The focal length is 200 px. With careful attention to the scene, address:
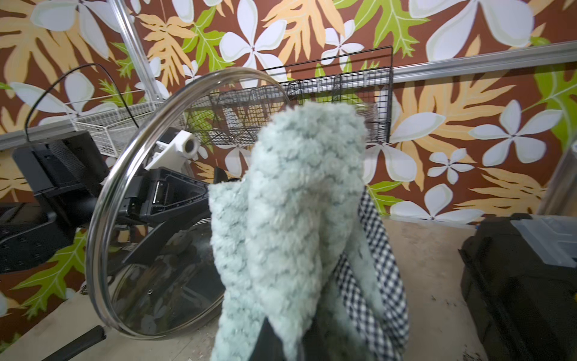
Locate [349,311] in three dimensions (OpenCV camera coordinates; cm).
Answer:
(2.3, 4.5, 7.4)

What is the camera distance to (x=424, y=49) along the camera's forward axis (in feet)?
1.463

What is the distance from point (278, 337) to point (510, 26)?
623 mm

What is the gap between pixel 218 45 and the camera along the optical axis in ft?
2.030

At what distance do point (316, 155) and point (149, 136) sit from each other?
0.207m

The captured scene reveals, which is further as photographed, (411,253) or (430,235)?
(430,235)

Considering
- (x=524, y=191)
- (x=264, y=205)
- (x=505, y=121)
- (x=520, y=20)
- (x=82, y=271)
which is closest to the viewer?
(x=264, y=205)

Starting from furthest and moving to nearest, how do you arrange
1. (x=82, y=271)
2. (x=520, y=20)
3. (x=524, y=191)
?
(x=82, y=271)
(x=524, y=191)
(x=520, y=20)

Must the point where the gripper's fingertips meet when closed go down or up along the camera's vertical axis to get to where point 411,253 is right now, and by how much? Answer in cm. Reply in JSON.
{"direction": "down", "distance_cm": 12.5}

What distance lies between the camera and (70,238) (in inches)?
10.03

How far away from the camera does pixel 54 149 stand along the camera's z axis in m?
0.229

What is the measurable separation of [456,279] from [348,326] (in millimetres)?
530

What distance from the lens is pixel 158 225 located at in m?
0.258

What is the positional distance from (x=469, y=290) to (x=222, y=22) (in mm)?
835

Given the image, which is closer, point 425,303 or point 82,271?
point 425,303

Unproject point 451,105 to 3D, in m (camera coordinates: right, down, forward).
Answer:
(0.388, -0.162, 0.476)

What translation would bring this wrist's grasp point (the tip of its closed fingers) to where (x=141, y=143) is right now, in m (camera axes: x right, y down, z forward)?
(-0.146, -0.085, 0.106)

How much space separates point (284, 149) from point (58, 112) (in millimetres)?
834

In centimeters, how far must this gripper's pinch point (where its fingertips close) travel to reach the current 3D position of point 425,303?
46.3

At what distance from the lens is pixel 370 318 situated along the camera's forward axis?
0.234 feet

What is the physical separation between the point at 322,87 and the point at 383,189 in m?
0.345

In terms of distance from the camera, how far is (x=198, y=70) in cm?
68.8

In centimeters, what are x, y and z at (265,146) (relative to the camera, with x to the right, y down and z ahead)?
(-0.7, -1.0, 6.6)

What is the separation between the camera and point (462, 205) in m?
0.570

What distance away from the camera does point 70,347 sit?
1.158ft

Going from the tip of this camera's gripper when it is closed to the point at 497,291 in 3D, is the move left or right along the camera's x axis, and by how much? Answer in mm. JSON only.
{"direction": "right", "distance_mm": 301}

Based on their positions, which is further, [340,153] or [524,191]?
[524,191]
